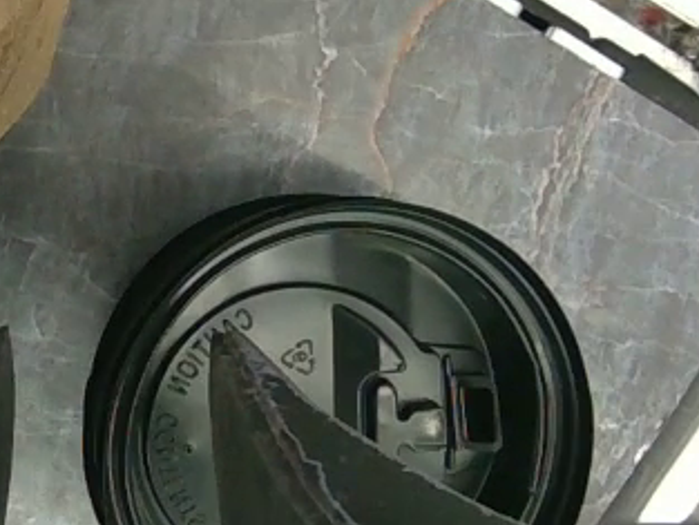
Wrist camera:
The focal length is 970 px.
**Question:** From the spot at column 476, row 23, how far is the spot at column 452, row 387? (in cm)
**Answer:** My estimate is 8.3 cm.

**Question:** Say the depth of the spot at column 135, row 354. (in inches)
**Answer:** Approximately 7.0 in.

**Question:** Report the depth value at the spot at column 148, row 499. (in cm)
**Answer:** The camera is 18.2 cm from the spot at column 148, row 499.

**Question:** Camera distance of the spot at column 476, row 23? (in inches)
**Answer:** Estimated at 8.8 in.

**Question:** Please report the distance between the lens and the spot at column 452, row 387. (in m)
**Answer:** About 0.191 m.

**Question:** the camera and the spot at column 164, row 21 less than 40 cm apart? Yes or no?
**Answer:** yes

